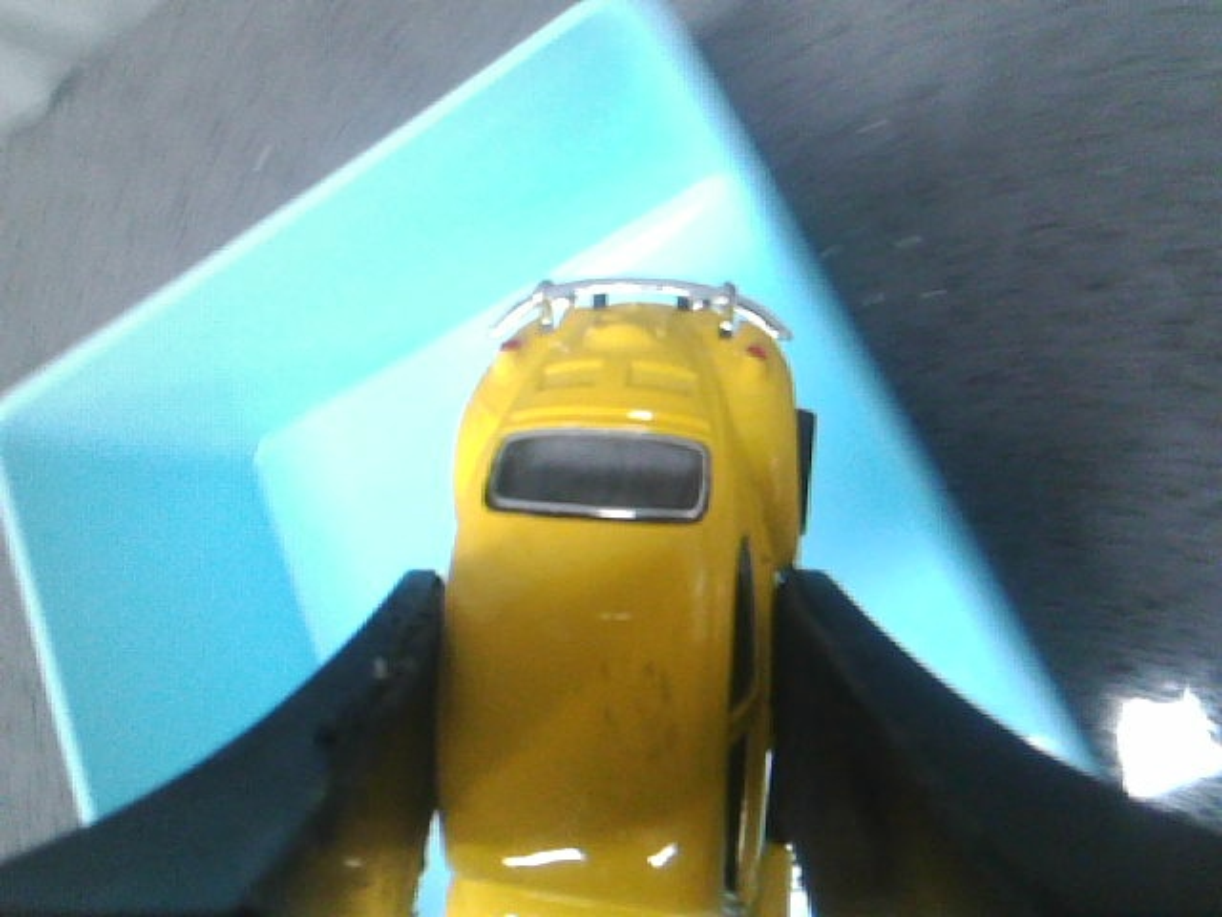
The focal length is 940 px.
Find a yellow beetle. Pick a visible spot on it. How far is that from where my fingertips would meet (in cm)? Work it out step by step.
Where the fingertips would meet: at (608, 687), depth ≈ 11.6 cm
Yellow beetle: at (631, 488), depth ≈ 10.4 cm
Ahead = object depth - fingertip depth = 10.4 - 11.6 = -1.2 cm
Right of the fingertips ≈ 0.3 cm
Down from the fingertips ≈ -2.5 cm
Straight-line distance = √(ahead² + right² + down²) = √((-1.2)² + 0.3² + (-2.5)²) = 2.8 cm
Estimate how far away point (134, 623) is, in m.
0.291
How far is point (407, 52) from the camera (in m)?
0.360
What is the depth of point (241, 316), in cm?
27.1
